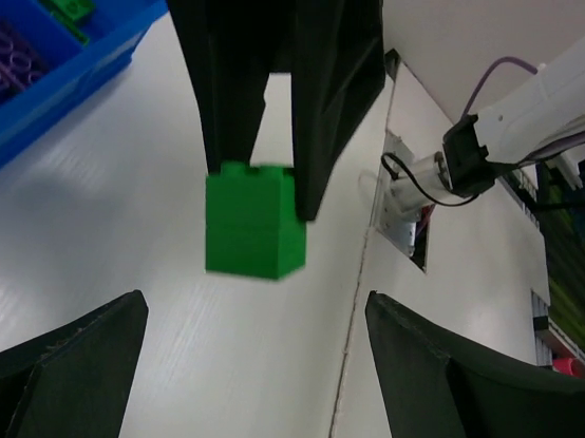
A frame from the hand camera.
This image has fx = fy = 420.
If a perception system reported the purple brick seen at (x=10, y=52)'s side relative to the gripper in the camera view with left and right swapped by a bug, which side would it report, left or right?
right
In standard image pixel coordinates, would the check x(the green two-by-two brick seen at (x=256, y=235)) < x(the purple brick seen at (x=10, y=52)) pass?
no
